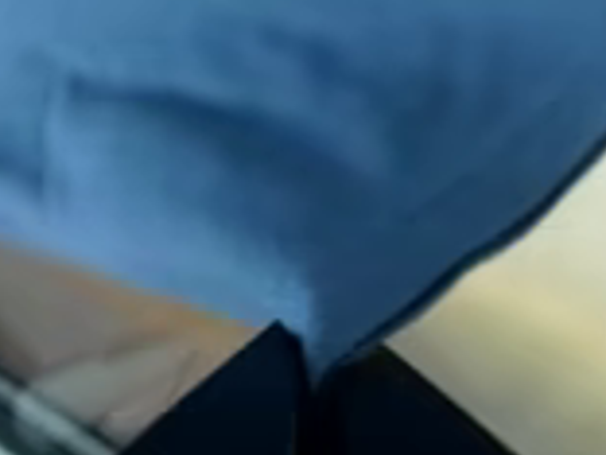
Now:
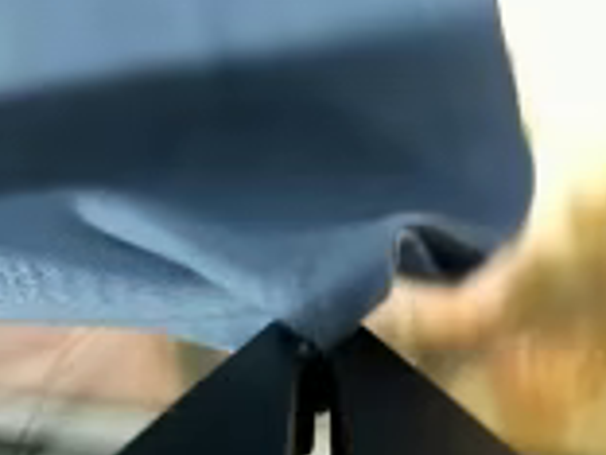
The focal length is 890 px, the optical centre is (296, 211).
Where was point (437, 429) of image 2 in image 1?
on the gripper
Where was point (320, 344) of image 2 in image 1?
on the gripper
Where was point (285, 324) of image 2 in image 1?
on the gripper
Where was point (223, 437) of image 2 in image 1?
on the gripper
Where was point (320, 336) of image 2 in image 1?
on the gripper
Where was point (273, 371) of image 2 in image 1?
on the gripper
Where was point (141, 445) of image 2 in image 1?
on the gripper
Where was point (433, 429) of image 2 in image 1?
on the gripper
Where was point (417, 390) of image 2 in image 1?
on the gripper
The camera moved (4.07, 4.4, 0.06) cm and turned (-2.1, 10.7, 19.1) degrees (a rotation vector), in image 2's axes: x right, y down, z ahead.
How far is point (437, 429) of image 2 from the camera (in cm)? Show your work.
In image 1: it moves with the camera, so can't triangulate
Depth by eye ≈ 11.2 cm
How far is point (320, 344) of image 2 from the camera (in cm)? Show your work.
In image 1: it moves with the camera, so can't triangulate
Depth by eye ≈ 14.8 cm
